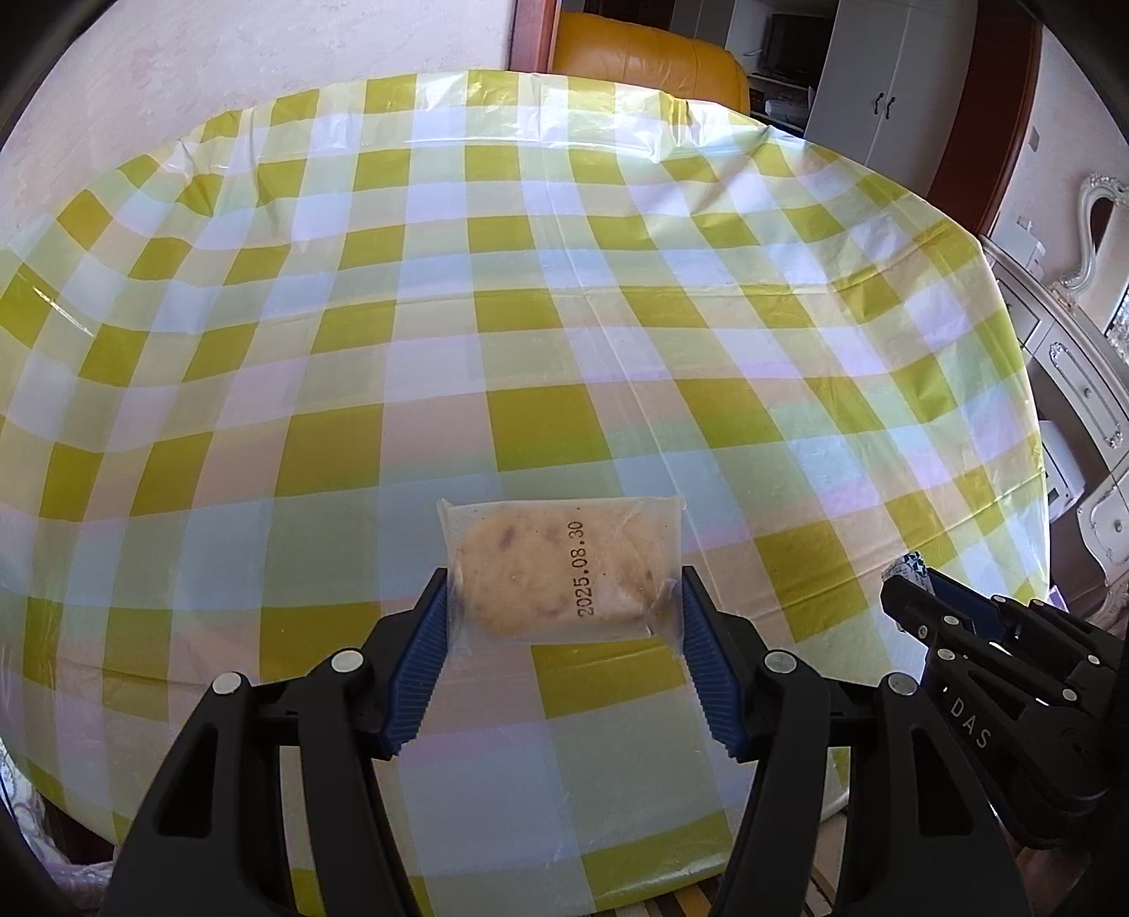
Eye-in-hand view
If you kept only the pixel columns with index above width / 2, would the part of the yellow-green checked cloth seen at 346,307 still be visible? No
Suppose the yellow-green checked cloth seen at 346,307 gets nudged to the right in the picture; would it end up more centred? Yes
